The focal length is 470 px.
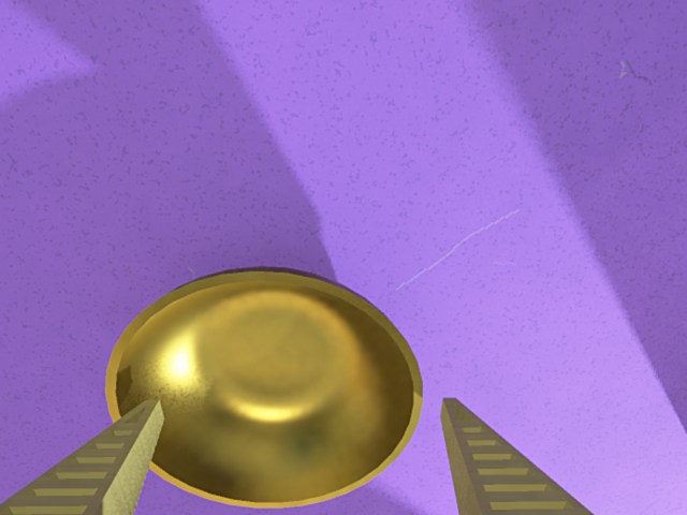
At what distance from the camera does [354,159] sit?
5.70 inches

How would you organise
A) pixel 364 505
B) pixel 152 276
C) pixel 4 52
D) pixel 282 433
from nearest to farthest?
pixel 4 52
pixel 152 276
pixel 282 433
pixel 364 505

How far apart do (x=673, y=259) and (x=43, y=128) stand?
8.21 inches

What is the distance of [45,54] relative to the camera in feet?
0.42

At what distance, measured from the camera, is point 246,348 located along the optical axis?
6.73 inches

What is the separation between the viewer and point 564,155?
0.15m

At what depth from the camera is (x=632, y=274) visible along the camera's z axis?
0.552ft

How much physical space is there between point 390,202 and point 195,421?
0.11 metres

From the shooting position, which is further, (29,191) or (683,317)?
(683,317)

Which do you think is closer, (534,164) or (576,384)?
(534,164)

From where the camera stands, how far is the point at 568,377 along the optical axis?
18.9cm

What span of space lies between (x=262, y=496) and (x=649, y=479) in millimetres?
180

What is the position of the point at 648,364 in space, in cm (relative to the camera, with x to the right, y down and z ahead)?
(12.2, 4.3, 18.8)

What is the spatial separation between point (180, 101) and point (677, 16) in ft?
0.46

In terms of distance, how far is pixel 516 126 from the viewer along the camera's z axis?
0.467ft

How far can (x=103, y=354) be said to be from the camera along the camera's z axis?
17.5 cm

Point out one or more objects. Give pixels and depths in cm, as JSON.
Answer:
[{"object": "bowl", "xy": [268, 386], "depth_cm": 18.0}]

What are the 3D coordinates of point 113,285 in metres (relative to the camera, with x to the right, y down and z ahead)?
(-0.079, 0.010, 0.162)
